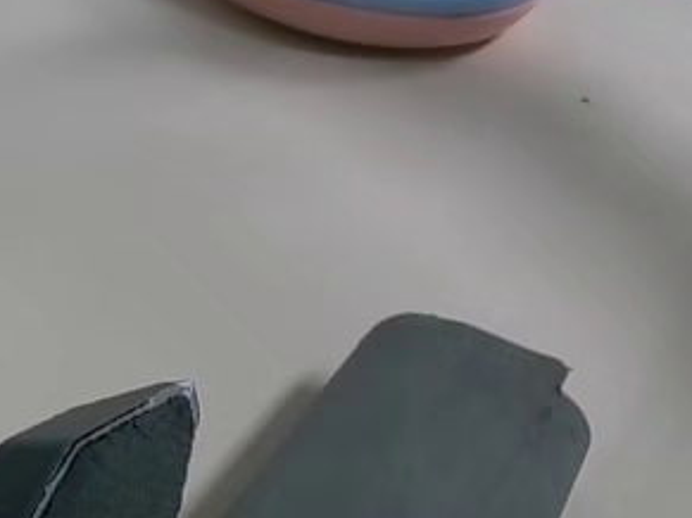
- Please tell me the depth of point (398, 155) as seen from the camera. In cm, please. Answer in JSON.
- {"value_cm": 34.5}
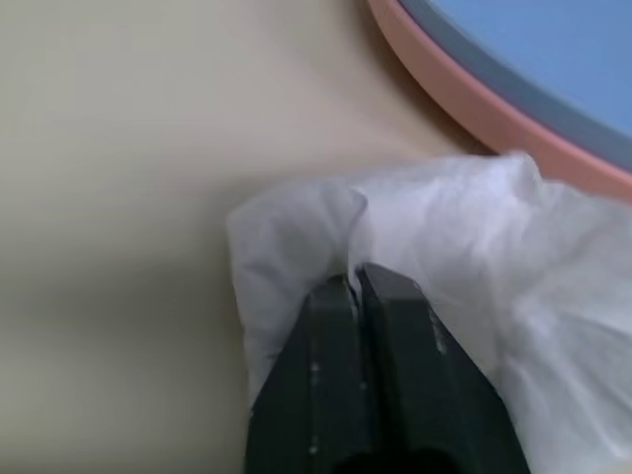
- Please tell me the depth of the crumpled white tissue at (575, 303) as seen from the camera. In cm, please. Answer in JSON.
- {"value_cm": 8.0}
